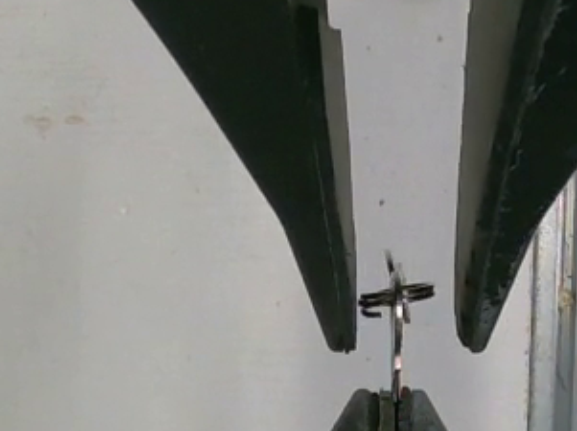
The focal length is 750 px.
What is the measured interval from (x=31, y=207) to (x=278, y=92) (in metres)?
0.257

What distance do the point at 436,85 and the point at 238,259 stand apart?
108mm

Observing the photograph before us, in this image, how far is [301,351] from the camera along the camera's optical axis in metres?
0.312

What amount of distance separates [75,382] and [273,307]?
8.8 cm

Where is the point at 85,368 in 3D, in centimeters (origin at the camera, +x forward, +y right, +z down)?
(32.1, -8.4, 6.4)

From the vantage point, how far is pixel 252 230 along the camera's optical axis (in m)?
0.317

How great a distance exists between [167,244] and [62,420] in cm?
8.7

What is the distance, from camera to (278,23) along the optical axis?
8.2 centimetres

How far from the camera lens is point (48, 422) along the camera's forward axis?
1.056ft

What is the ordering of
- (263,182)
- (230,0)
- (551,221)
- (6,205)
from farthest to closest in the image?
(6,205)
(551,221)
(263,182)
(230,0)

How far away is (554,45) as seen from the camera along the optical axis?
0.081 meters

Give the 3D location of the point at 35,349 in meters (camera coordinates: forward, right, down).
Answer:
(0.324, -0.104, 0.056)

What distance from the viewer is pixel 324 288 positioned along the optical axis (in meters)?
0.122

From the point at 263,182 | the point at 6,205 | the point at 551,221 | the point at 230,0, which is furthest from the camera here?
the point at 6,205

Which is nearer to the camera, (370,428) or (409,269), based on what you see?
(370,428)

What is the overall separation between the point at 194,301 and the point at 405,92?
0.122 metres

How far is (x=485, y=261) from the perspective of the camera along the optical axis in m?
0.114

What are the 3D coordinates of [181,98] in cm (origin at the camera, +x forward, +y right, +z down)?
(32.2, -4.2, -4.6)

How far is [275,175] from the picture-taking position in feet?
0.336

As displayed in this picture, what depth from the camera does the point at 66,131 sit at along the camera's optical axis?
32.6cm

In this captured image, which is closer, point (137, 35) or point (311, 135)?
point (311, 135)

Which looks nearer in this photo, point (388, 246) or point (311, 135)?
point (311, 135)

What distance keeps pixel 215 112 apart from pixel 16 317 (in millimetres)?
258
